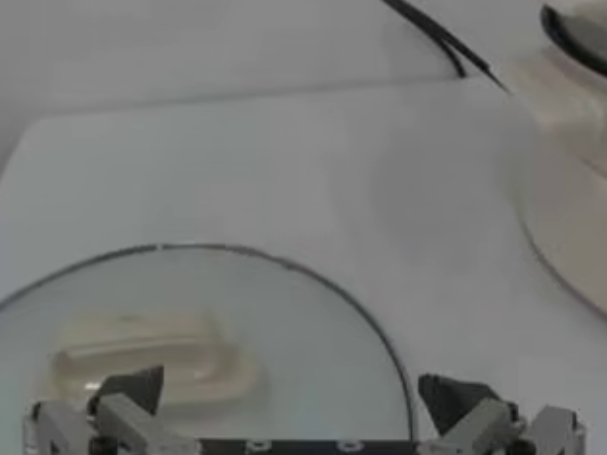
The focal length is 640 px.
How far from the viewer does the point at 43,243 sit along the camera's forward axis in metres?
0.468

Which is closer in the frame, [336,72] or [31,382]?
[31,382]

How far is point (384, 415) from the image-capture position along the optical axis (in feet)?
1.128

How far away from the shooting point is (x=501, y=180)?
1.752 ft

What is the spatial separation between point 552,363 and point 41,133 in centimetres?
49.4

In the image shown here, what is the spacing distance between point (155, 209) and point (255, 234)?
8.9cm

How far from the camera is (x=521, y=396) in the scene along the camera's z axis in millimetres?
361

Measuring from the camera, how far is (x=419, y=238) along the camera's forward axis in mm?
475

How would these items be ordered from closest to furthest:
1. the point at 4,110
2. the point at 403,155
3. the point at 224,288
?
the point at 224,288
the point at 403,155
the point at 4,110

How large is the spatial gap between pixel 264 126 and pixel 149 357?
1.121ft

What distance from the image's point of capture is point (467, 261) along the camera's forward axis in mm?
454

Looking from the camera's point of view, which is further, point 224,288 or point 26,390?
point 224,288

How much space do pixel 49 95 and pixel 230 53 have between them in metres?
0.187

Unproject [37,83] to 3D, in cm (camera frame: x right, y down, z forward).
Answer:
(-26.5, -14.3, 61.2)

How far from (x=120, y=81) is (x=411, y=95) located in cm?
29.6

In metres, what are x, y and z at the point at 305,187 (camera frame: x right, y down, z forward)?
(0.001, -0.033, 0.527)

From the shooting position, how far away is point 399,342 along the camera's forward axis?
393mm

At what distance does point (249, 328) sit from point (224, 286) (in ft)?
0.137

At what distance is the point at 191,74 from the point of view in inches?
25.00

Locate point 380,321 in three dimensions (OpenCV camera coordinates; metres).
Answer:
(0.048, 0.059, 0.408)

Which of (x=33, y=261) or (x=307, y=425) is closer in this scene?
(x=307, y=425)

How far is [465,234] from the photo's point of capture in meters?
0.479

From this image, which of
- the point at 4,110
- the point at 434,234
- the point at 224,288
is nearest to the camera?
the point at 224,288
